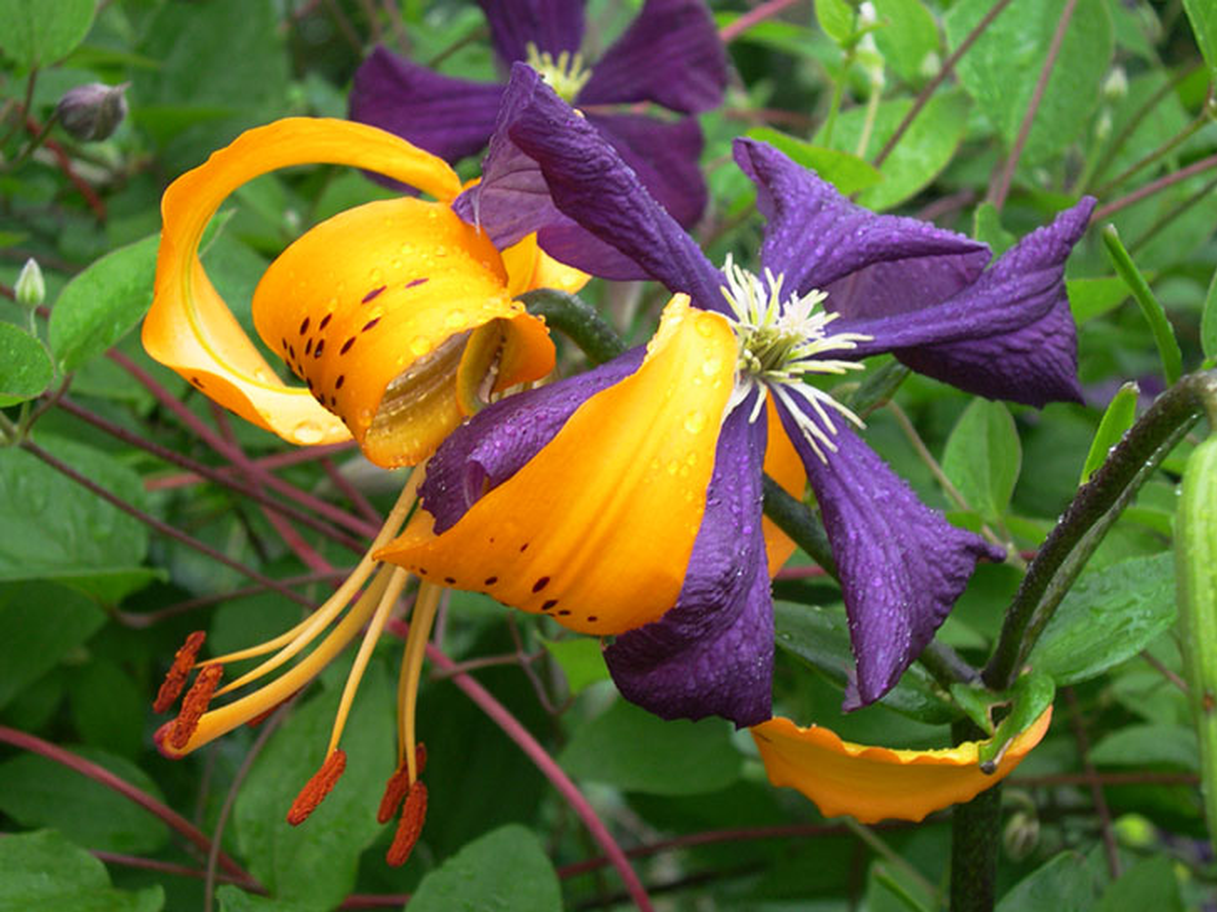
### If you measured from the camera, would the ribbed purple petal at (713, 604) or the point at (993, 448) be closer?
the ribbed purple petal at (713, 604)

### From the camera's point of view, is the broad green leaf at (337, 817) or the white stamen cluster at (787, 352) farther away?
the broad green leaf

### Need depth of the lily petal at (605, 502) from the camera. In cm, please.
21 cm

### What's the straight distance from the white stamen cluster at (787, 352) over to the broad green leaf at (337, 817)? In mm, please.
110 mm

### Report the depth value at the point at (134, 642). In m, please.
0.40 m

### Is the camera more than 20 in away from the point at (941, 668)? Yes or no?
no

